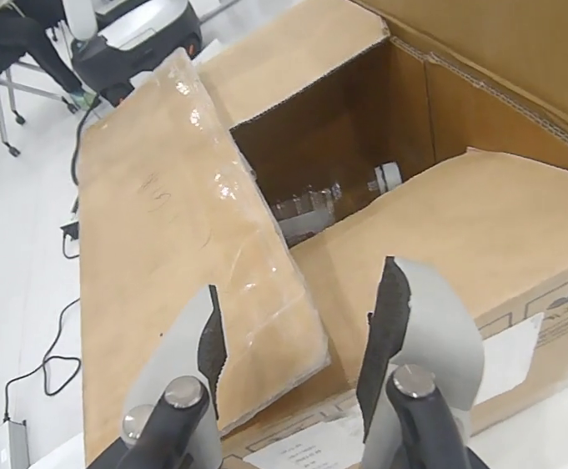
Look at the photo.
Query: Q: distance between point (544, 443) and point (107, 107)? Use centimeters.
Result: About 276 centimeters, straight-line.
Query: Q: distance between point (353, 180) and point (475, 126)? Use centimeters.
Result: About 16 centimeters, straight-line.
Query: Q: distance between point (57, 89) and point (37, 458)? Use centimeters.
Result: About 245 centimeters, straight-line.
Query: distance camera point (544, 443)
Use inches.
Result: Roughly 9 inches from the viewpoint.
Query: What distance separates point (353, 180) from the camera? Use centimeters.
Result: 38 centimeters from the camera.
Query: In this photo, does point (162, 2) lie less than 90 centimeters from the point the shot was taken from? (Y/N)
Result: N
